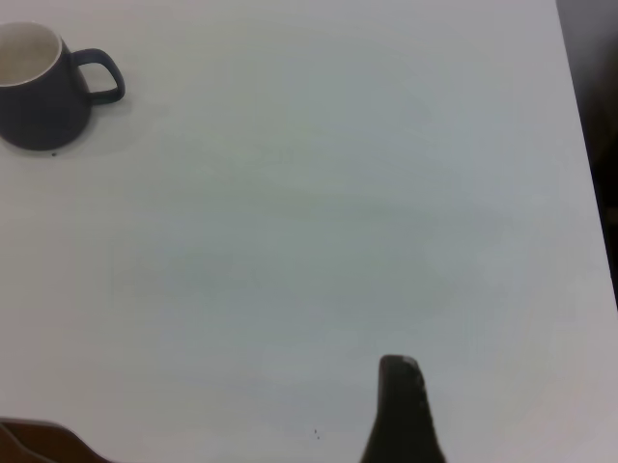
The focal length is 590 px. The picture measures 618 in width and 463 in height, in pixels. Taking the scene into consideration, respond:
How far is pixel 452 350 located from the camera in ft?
1.581

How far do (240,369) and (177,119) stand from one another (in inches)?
10.35

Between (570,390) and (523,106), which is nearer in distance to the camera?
(570,390)

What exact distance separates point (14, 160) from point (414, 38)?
16.95 inches

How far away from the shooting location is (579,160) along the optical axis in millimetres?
579

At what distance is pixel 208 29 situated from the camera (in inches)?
25.37

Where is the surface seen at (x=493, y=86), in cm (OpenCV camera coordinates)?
(20.0, -15.8, 62.1)

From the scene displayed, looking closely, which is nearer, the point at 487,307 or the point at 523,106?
the point at 487,307

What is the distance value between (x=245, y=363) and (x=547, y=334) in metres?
0.251

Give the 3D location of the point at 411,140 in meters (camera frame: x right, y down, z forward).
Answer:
(0.107, -0.096, 0.583)

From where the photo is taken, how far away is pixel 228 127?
582mm

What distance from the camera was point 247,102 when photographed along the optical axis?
598mm

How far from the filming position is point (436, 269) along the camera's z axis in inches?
20.34

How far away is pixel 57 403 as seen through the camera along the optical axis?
450 mm

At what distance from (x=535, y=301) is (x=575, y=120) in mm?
215

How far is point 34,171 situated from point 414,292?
0.364 m

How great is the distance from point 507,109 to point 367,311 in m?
0.272

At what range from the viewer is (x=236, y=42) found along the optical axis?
636mm

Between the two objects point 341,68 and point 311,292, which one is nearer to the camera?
point 311,292

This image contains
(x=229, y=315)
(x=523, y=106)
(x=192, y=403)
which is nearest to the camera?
(x=192, y=403)

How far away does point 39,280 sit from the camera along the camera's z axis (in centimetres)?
49.7

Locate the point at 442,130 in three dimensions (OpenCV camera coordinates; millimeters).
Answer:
(139, -106, 591)

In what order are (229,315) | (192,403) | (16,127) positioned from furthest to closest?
(16,127) > (229,315) > (192,403)
